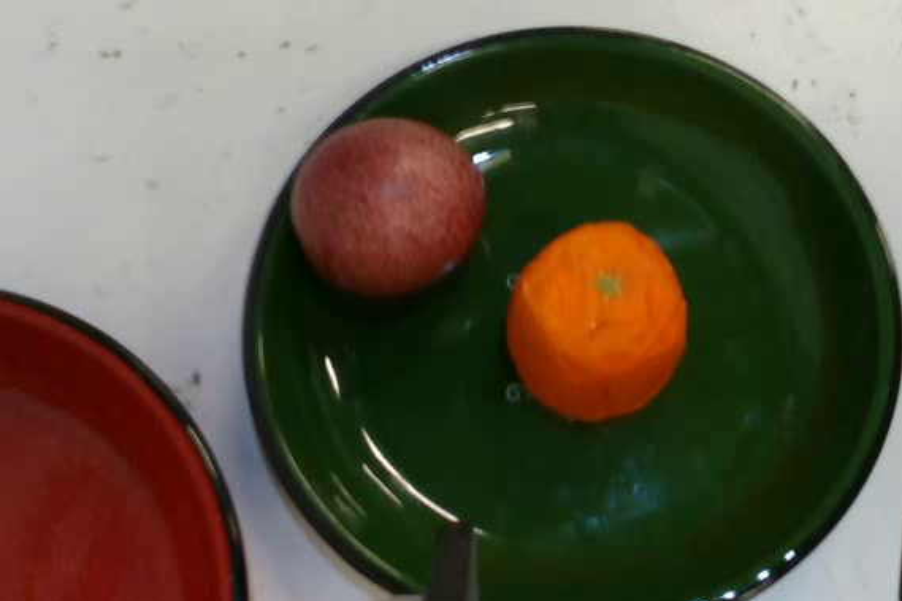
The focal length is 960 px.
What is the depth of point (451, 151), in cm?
33.4
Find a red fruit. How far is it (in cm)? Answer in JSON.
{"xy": [387, 205], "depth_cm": 31.7}
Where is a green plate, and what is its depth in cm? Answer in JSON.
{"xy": [763, 189], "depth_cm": 37.3}
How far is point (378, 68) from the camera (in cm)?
40.3
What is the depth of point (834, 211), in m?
0.35
